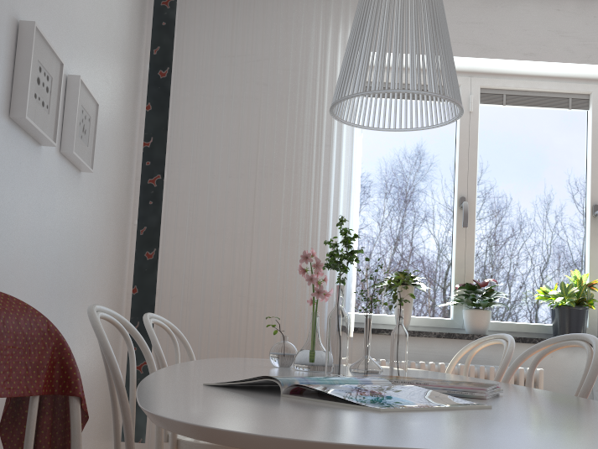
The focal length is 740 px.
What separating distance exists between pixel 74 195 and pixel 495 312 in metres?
2.55

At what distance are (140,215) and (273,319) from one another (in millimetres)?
913

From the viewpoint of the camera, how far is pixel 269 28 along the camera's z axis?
409 cm

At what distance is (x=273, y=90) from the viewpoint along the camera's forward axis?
13.2ft

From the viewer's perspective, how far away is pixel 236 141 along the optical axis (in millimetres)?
3966

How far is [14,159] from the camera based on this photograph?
2047 millimetres

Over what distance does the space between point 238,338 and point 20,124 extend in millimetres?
2039

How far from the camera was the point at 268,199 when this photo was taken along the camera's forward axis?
3957 millimetres

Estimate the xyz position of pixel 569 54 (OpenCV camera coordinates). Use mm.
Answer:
(1483, -926, 4227)

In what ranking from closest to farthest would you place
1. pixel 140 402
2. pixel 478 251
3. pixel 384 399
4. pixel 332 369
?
pixel 140 402, pixel 384 399, pixel 332 369, pixel 478 251

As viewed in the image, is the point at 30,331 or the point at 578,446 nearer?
the point at 578,446

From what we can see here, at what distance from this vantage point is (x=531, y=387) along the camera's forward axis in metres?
2.08

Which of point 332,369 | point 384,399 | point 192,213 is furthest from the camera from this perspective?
point 192,213

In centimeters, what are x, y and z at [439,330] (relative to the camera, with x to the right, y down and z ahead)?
(79, 59, 419)

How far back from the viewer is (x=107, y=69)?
318cm

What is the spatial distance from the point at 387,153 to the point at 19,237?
104 inches

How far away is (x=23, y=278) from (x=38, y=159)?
371 mm

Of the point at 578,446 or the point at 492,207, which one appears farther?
the point at 492,207

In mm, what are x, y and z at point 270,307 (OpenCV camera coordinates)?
(-149, 432, 3850)

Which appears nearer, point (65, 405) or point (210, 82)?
point (65, 405)

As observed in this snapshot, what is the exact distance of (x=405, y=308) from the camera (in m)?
3.97

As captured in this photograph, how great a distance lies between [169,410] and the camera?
84 centimetres

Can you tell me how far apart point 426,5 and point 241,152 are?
7.95ft
